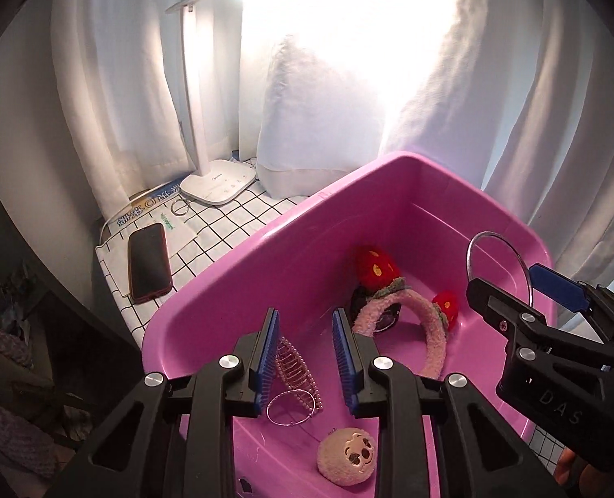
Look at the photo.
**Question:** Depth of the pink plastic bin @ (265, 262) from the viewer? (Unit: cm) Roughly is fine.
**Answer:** 18

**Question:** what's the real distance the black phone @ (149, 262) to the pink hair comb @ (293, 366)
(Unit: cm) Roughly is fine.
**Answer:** 30

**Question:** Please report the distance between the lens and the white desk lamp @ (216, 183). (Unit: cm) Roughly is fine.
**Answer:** 49

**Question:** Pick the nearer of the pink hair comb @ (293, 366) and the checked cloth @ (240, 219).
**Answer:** pink hair comb

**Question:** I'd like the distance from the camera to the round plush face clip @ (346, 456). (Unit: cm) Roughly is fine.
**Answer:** 17

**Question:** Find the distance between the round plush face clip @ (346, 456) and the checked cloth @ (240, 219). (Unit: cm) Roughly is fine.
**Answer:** 40

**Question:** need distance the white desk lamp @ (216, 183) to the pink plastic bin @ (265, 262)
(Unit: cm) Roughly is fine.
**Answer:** 37

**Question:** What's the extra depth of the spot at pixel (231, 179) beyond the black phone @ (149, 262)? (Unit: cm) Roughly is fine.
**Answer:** 13

